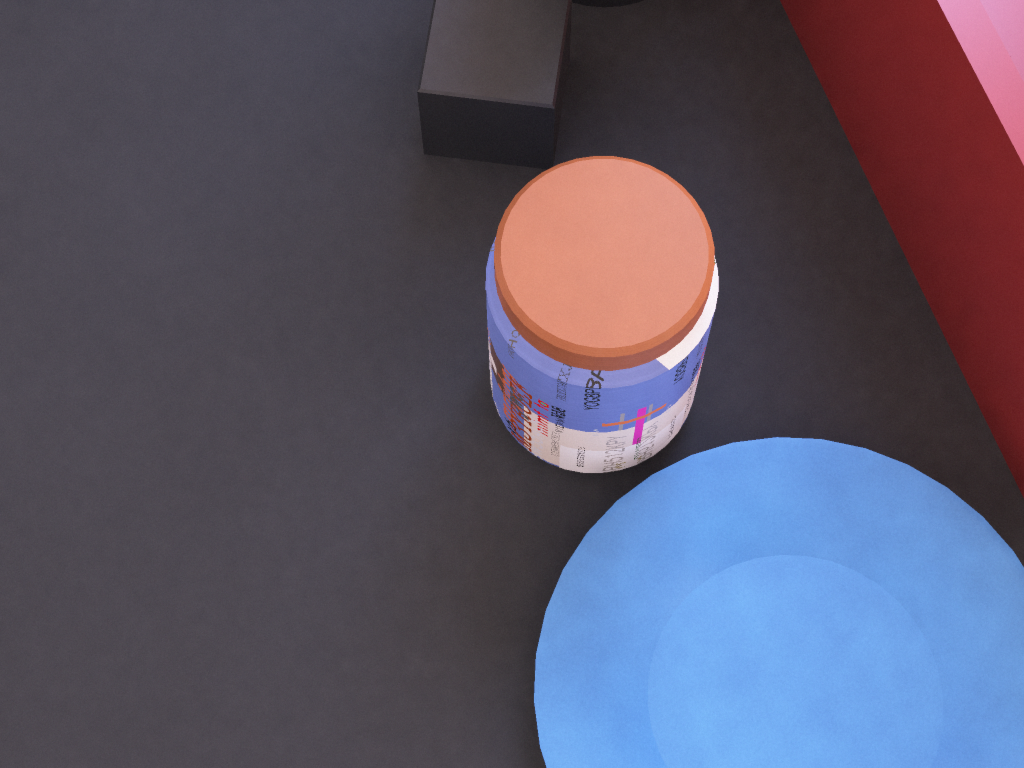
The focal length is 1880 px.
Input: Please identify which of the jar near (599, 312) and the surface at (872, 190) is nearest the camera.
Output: the jar near (599, 312)
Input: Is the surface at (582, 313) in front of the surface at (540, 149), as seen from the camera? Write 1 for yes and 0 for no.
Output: 1
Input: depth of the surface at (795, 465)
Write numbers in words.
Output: six hundred twenty-two millimetres
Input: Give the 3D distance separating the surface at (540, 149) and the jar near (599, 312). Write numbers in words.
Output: one hundred thirty-seven millimetres
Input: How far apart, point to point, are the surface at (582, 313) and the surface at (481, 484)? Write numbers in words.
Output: one hundred thirteen millimetres
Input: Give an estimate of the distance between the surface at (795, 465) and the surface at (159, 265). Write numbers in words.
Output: two hundred thirty-four millimetres
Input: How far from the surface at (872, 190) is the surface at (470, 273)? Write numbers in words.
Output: one hundred forty-eight millimetres
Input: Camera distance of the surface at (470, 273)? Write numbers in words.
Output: six hundred sixty-three millimetres
